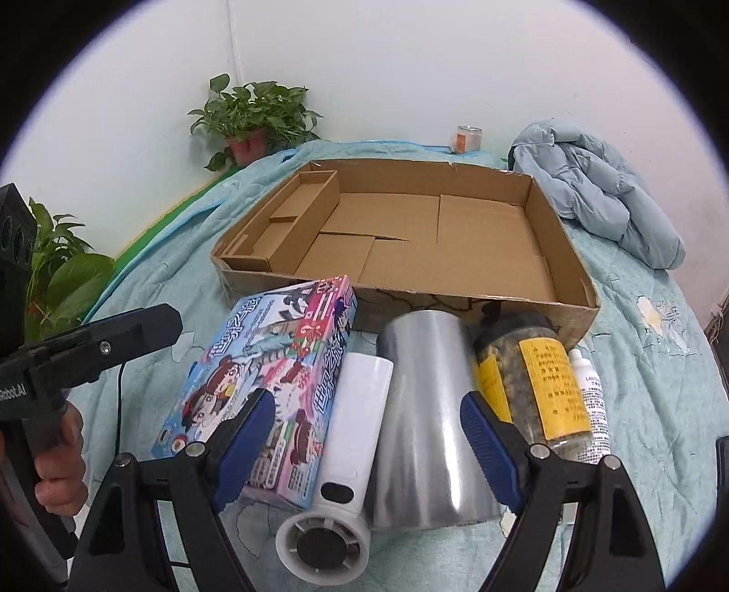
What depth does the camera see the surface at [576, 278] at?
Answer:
approximately 258 mm
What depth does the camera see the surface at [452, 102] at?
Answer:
approximately 733 mm
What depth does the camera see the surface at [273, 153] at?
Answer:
approximately 912 mm
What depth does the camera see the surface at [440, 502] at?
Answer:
approximately 121 mm
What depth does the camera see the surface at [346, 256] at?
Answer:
approximately 393 mm
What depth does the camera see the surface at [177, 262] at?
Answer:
approximately 423 mm
